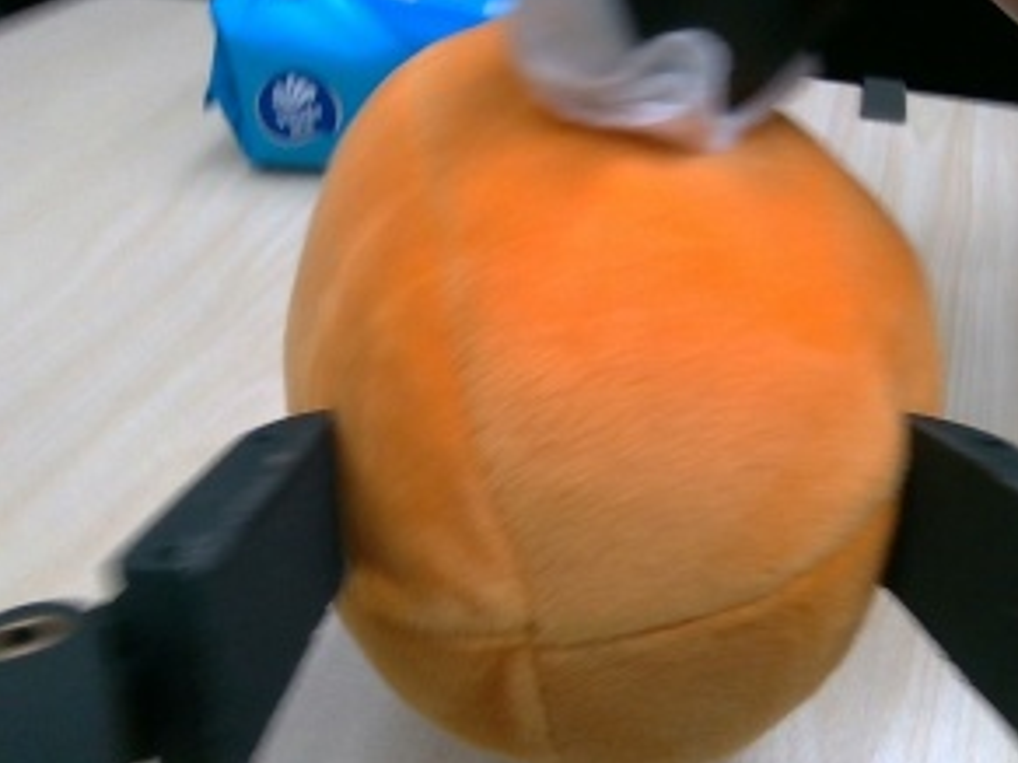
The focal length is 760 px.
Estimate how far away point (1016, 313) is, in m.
0.261
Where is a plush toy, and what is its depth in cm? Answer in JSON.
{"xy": [613, 334], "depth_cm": 7.3}
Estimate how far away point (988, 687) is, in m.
0.076
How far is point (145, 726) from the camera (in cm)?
6.2
